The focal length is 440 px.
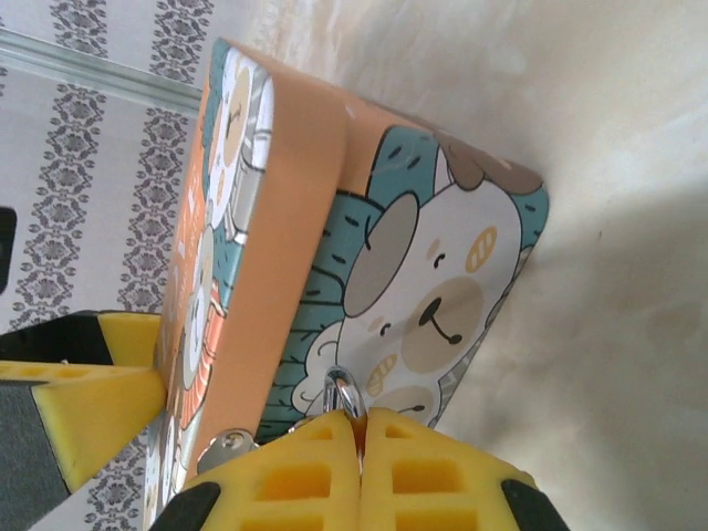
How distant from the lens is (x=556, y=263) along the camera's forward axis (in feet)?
0.338

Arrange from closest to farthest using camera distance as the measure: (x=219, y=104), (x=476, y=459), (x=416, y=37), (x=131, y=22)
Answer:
(x=476, y=459) < (x=219, y=104) < (x=416, y=37) < (x=131, y=22)

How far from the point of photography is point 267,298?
86 mm

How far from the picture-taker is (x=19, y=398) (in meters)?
0.127

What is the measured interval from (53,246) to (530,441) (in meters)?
0.761

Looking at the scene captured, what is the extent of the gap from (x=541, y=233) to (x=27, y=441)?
0.157 meters

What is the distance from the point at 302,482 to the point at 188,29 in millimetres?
731

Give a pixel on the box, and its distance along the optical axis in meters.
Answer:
(277, 232), 0.079 meters

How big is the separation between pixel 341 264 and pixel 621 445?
6.6 centimetres

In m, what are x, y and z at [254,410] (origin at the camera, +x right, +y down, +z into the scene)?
(-0.023, 0.032, 0.099)

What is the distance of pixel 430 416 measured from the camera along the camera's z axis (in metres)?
0.129

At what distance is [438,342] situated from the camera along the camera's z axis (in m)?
0.113

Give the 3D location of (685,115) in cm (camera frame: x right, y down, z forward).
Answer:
(6.3, -2.9, 8.2)

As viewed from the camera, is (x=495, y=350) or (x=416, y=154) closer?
(x=416, y=154)

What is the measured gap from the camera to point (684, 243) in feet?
0.261

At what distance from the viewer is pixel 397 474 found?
2.77 inches

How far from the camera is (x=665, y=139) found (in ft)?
0.278

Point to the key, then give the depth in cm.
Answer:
(345,393), 9.4 cm

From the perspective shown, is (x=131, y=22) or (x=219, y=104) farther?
(x=131, y=22)
